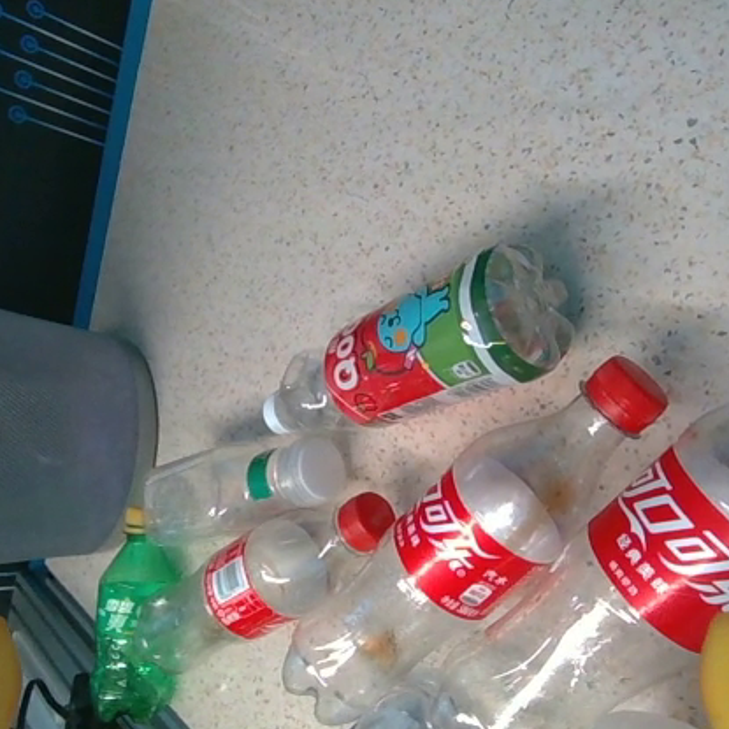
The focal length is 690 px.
[request] If paint floods the photo upward from the bottom, does the green bottle at (143, 571) stay clear of it longer than the red cap at (619, 389)?
[reply] No
[request] With two side-by-side cameras at this spot, which would have the bigger pixel offset between views: the red cap at (619, 389) or the green bottle at (143, 571)?
[reply] The red cap
[request] Where would you grab the green bottle at (143, 571), its left or right side, to pull it out toward the nearest side edge of the image?
[reply] Left
[request] Scanning the photo from top to bottom, do you reach the red cap at (619, 389) after the green bottle at (143, 571)?
[reply] No
[request] A speaker who always confuses left and right asks for 'the left one' of the green bottle at (143, 571) and the red cap at (619, 389) in this picture. Which do they actually want, the red cap at (619, 389) or the green bottle at (143, 571)?
[reply] The red cap
[request] For someone facing the lens head-on, which arm, right or left, could reach the red cap at (619, 389) without crossing their body?
[reply] Left
